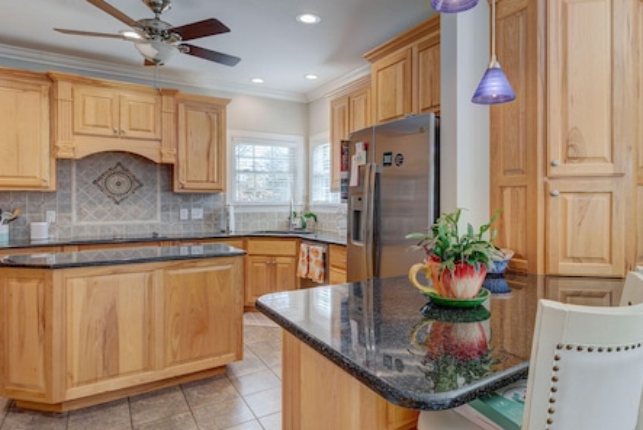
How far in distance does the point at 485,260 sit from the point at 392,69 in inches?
84.7

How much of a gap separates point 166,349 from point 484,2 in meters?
2.91

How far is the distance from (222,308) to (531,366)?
265cm

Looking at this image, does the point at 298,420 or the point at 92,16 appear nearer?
the point at 298,420

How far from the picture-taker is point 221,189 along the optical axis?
4.95 m

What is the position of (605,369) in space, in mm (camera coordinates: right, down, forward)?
(465, 253, 623)

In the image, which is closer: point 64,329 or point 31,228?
point 64,329

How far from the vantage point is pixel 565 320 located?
1.96 feet

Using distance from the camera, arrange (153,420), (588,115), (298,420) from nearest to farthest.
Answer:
(298,420)
(588,115)
(153,420)

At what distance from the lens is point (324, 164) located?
5308mm

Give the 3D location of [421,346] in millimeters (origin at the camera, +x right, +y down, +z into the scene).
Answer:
(259, 334, 1030)

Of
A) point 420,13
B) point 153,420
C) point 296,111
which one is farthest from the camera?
point 296,111

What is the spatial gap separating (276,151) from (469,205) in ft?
12.0

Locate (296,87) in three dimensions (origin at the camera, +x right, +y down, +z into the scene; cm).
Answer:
(-28, -161, 529)

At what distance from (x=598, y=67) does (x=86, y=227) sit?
187 inches

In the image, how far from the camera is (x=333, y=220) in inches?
202

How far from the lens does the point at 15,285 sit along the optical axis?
2.64 metres

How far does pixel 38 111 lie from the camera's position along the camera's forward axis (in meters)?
4.17

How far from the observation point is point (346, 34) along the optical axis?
3572 millimetres

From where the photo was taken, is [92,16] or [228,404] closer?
[228,404]

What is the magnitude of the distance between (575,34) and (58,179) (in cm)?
470

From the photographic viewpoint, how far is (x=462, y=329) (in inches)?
46.0

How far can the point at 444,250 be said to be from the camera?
4.47 ft
